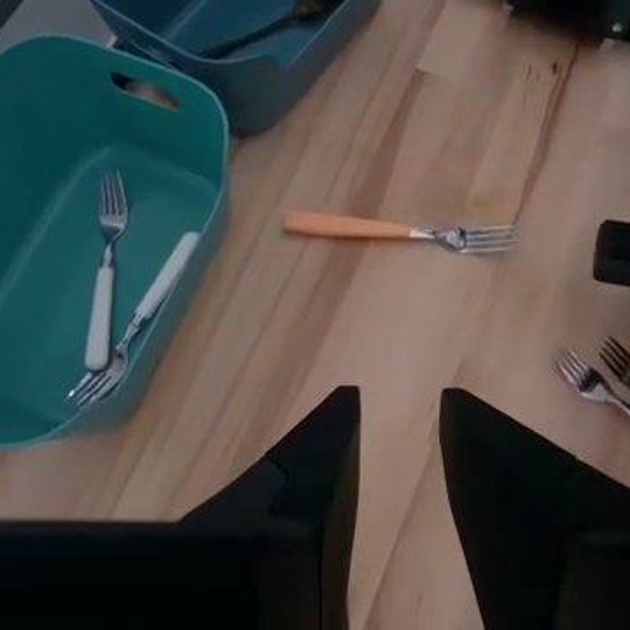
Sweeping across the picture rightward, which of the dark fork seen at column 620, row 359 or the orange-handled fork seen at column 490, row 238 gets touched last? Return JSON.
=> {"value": "the dark fork"}
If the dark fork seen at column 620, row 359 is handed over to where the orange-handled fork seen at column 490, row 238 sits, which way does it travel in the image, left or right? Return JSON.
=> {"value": "left"}
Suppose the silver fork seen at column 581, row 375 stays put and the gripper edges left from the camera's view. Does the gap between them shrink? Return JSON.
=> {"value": "no"}
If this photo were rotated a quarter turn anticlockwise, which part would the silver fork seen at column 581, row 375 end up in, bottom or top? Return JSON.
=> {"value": "top"}
